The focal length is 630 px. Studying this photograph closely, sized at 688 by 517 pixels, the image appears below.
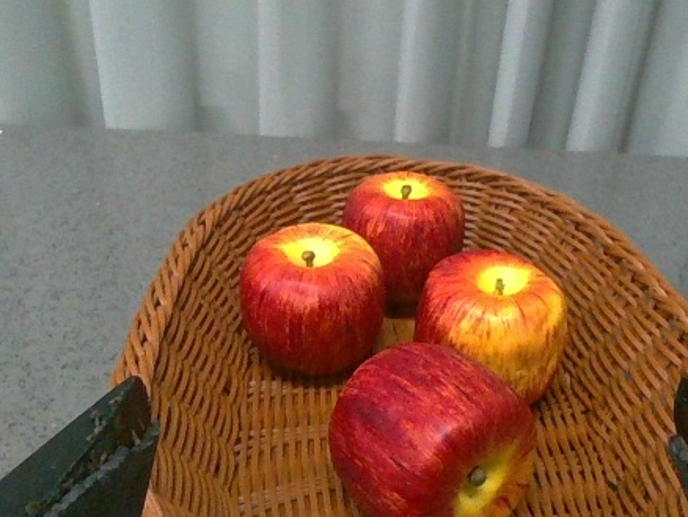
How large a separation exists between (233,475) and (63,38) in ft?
1.883

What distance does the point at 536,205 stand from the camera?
37.9cm

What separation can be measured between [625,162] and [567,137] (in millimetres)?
70

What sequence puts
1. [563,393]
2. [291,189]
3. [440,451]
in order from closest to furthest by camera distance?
[440,451], [563,393], [291,189]

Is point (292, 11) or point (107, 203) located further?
point (292, 11)

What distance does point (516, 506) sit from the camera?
22.9 cm

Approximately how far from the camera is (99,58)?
623mm

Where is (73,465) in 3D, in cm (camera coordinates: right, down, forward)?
(-3.2, 2.5, 7.5)

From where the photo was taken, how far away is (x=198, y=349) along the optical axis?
0.929ft

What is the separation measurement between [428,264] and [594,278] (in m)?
0.088

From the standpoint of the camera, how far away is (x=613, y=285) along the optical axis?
0.316 metres

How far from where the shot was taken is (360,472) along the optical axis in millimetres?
209

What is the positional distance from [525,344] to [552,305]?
23mm

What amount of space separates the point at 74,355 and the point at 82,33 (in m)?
0.442

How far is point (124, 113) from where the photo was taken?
2.137 feet

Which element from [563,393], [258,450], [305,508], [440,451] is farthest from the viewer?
[563,393]

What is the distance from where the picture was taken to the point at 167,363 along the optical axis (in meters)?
0.251

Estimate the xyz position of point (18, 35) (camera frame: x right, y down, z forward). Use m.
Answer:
(-0.329, -0.226, 0.629)

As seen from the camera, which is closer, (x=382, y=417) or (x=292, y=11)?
(x=382, y=417)

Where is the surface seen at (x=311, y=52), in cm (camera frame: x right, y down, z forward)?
(-3.2, -20.4, 61.9)

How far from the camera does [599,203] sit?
536mm

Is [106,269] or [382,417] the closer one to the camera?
[382,417]

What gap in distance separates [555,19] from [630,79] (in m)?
0.097
